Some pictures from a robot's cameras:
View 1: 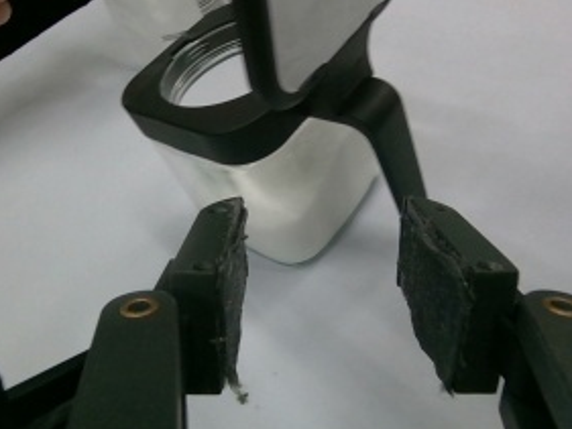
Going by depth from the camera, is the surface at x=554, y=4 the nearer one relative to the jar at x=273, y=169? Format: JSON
{"value": false}
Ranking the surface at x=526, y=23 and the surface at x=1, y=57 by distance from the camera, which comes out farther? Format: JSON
{"value": "surface at x=1, y=57"}
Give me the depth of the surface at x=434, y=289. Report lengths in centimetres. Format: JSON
{"value_cm": 8.2}
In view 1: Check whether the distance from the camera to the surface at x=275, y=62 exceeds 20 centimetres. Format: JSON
{"value": false}
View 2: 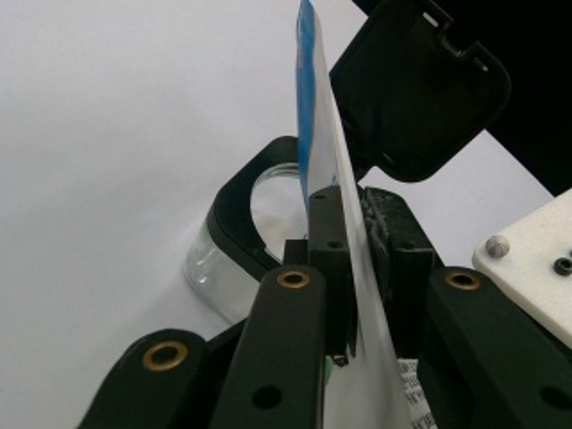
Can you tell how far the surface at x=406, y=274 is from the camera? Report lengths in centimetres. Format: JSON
{"value_cm": 8.3}
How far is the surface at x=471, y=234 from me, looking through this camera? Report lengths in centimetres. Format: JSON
{"value_cm": 34.6}
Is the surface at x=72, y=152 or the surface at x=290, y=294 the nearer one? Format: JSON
{"value": "surface at x=290, y=294"}
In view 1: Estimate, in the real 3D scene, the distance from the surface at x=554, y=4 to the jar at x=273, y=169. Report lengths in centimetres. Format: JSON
{"value_cm": 21.9}
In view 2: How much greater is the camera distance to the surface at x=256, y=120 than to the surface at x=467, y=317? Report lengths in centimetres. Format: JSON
{"value_cm": 24.6}
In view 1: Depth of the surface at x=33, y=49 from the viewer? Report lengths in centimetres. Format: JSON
{"value_cm": 45.5}
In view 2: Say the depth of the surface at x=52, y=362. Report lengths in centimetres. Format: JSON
{"value_cm": 18.8}
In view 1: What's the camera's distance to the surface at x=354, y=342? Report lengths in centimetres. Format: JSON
{"value_cm": 16.4}
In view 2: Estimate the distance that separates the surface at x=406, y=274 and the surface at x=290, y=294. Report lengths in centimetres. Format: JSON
{"value_cm": 2.8}
